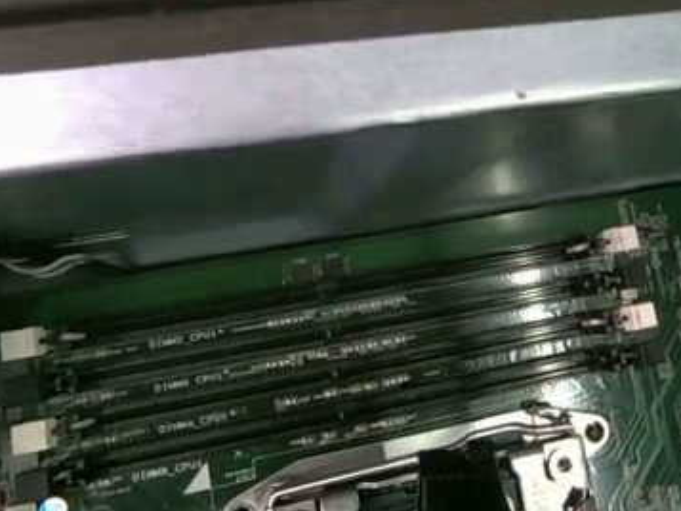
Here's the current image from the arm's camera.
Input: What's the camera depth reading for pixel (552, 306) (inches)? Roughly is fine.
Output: ~8 inches
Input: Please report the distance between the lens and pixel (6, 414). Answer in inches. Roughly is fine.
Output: ~7 inches
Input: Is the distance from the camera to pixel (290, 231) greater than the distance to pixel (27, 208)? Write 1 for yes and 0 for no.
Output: 1
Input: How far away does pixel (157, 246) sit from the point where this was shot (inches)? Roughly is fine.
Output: ~7 inches
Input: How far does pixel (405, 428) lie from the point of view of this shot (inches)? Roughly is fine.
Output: ~8 inches
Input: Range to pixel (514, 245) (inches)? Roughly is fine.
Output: ~8 inches
